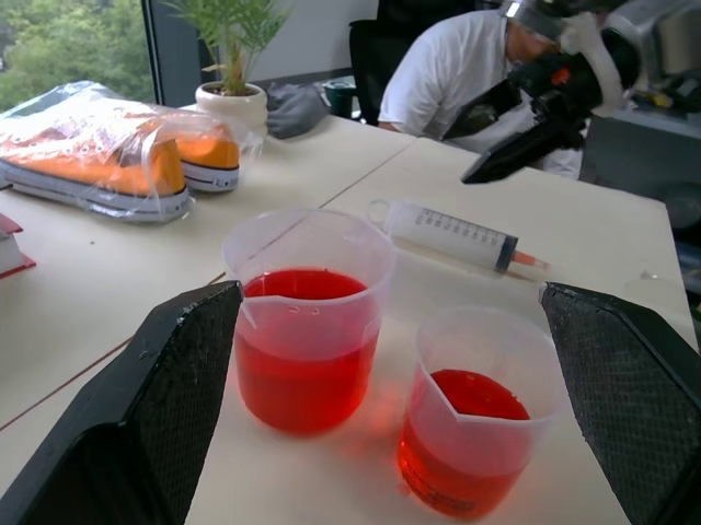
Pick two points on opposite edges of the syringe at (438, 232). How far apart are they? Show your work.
Real size ~ 19.7 cm
Edge pixels: (368, 210), (549, 267)
Size in pixels = sqrt((549 - 368)**2 + (267 - 210)**2) = 190 px
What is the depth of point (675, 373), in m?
0.061
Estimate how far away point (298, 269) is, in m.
0.279
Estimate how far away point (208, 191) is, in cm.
47.9
